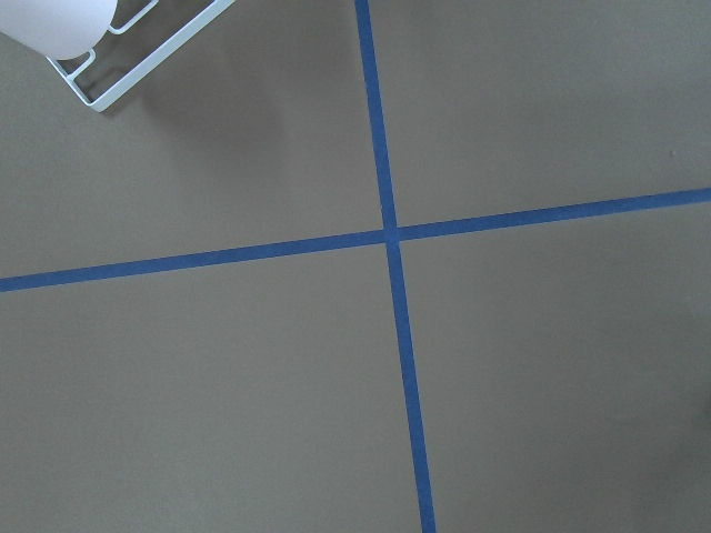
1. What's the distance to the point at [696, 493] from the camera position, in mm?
Around 361 mm.
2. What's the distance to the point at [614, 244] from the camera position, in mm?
Around 367 mm.
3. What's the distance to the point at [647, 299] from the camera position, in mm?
Around 366 mm.
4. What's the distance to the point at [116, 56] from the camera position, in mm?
Around 385 mm.
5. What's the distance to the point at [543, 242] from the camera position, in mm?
Around 370 mm.
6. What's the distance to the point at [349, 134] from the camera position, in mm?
Around 378 mm.
